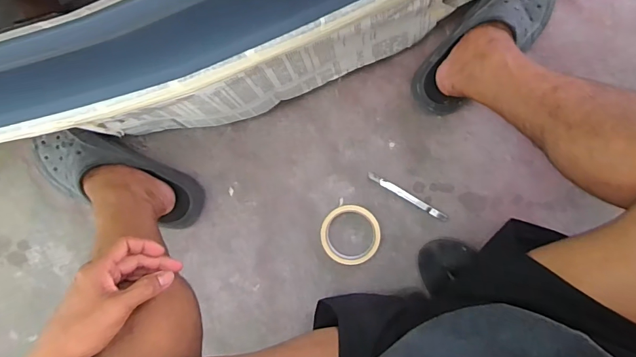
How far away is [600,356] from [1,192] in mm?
878

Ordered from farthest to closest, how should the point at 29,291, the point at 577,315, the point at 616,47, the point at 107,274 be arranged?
the point at 29,291, the point at 616,47, the point at 577,315, the point at 107,274

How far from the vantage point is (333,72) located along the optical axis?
62.5cm

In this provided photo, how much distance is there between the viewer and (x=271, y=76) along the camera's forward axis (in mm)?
557

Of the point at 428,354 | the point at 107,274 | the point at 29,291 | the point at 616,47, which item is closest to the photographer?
the point at 428,354

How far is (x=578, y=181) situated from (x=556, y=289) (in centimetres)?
15.6

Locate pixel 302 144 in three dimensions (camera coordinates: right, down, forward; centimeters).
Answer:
(-2.5, -5.9, 68.3)

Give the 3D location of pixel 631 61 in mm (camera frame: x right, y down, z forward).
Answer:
(530, -198, 639)

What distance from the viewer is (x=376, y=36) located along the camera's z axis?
58.0cm

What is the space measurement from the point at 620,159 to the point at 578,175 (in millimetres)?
50

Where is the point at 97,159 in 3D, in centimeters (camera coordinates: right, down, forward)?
(-32.4, -2.8, 61.7)

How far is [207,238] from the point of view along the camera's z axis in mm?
704

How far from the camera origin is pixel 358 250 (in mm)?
674

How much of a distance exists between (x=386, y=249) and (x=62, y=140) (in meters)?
0.544

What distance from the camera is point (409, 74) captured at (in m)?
0.667

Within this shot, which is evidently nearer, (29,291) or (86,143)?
(86,143)

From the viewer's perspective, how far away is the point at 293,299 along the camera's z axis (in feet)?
2.265

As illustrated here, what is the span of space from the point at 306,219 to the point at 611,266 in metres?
0.428

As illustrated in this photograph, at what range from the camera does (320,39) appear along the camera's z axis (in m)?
0.501

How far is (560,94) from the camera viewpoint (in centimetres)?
46.4

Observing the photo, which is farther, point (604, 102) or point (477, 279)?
point (477, 279)

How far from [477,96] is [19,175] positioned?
2.509 ft

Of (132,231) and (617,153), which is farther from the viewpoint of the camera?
(132,231)
